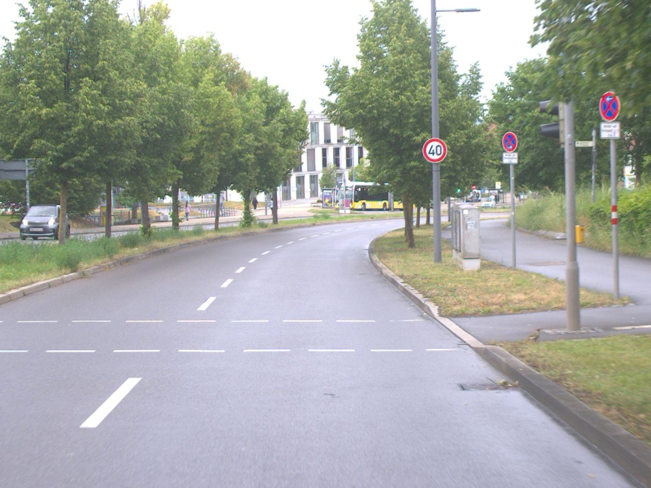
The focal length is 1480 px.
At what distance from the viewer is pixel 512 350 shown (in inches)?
585

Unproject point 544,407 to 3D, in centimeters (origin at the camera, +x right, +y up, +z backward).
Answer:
(169, -125, -1145)

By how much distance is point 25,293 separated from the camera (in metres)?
24.4

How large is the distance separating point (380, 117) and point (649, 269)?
16132 mm

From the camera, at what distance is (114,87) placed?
3719cm

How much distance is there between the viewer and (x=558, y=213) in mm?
56026

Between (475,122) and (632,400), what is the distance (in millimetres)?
33285

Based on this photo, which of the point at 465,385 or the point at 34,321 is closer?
the point at 465,385

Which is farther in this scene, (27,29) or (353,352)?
(27,29)

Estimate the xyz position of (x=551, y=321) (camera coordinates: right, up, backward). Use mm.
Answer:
(2911, -986, -19116)

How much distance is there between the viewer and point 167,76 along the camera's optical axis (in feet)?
150

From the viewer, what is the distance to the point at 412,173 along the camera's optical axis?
145ft

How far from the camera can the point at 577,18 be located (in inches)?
395

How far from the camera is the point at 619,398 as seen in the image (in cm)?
1134

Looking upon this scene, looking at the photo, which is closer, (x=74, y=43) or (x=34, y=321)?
(x=34, y=321)

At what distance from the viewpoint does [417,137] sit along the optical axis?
44.4 metres

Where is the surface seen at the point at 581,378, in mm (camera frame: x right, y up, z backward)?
(2151, -1121, -12503)

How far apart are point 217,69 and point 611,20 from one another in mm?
44299

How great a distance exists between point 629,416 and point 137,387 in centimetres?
459

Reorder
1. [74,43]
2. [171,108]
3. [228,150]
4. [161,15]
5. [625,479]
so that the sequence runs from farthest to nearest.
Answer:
[228,150]
[161,15]
[171,108]
[74,43]
[625,479]

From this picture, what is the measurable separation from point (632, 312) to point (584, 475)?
422 inches

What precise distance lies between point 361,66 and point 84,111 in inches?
461

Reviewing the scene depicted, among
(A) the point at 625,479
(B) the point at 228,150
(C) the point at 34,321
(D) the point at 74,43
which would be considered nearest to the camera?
(A) the point at 625,479
